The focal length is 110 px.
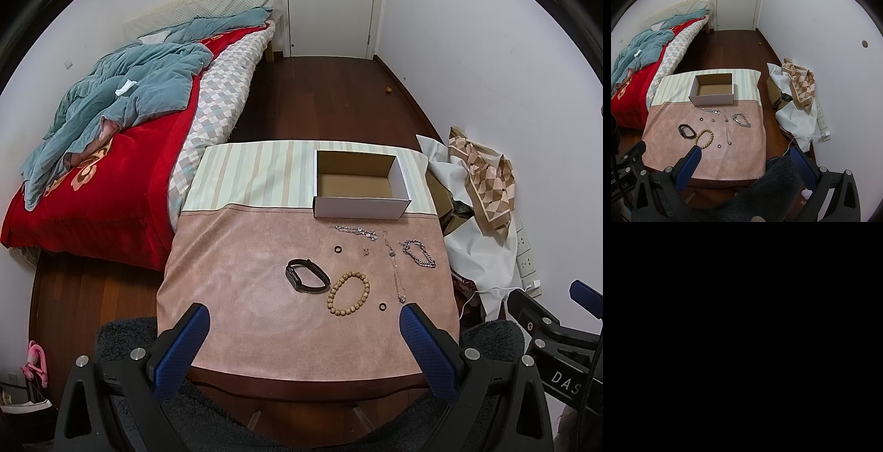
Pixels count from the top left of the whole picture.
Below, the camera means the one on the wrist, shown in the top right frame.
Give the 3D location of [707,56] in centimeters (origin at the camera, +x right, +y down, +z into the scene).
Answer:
(-56.3, -77.7, 129.0)

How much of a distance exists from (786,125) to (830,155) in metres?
0.440

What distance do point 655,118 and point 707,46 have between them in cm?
153.9

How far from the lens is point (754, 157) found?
361 mm

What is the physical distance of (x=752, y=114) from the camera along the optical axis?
44.3 centimetres

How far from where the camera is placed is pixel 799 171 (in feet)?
0.262

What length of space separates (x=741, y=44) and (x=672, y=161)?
5.929 feet

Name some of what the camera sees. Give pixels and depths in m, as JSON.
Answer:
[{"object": "scarf", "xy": [801, 85], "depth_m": 0.742}]

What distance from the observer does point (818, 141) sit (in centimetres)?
69.7

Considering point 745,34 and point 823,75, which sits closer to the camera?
point 823,75

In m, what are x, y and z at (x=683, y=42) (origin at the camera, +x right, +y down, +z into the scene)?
(-0.588, -0.651, 0.710)

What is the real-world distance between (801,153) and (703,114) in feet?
1.340

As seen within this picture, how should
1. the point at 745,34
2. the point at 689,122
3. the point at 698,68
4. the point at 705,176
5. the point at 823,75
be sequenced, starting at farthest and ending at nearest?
1. the point at 745,34
2. the point at 698,68
3. the point at 823,75
4. the point at 689,122
5. the point at 705,176

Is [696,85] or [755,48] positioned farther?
[755,48]

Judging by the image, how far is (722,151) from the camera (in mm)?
360

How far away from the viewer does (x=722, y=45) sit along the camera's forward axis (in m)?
1.470

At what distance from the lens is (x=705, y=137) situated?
37.5cm

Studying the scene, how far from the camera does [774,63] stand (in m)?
1.349
